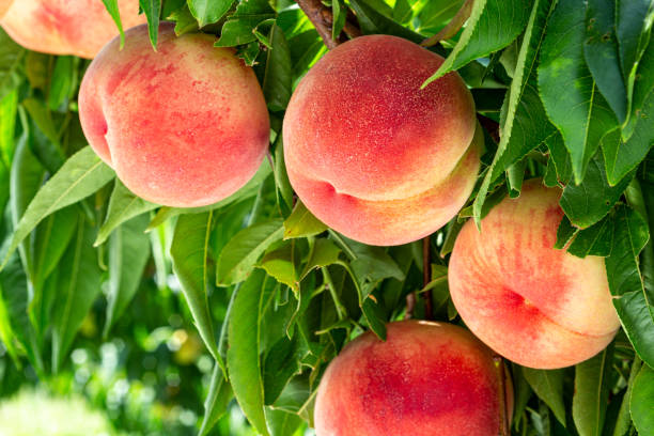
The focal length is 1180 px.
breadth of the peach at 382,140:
7.3 cm.
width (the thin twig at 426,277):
0.4 cm.
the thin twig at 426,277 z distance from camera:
51.2 cm.
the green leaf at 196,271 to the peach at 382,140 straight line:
13.5 cm.
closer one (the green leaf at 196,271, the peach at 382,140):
The peach.
